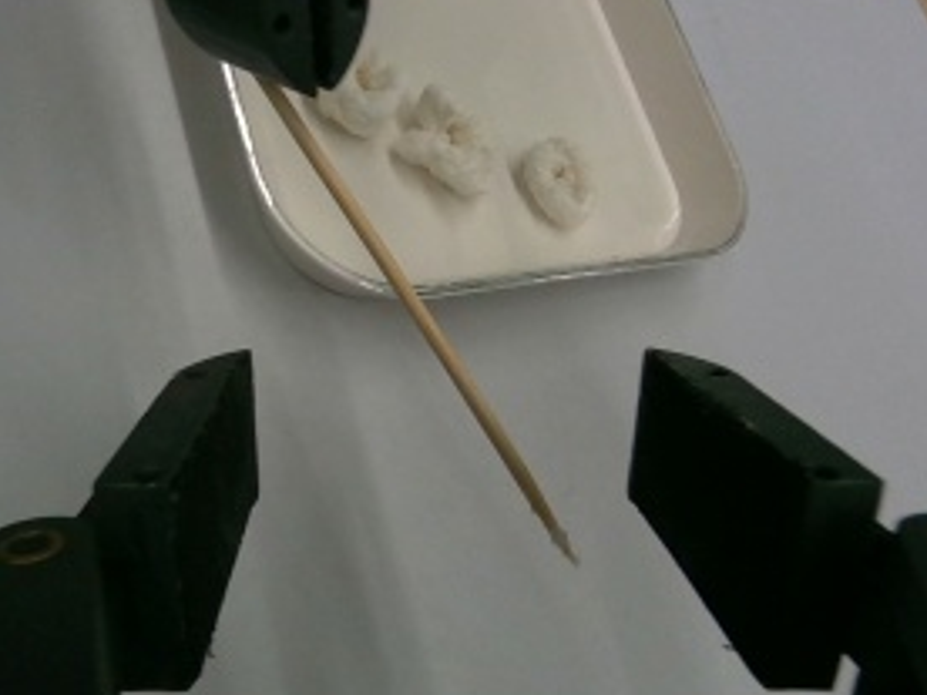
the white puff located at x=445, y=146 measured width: 24 mm
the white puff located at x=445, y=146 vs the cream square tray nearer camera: the white puff
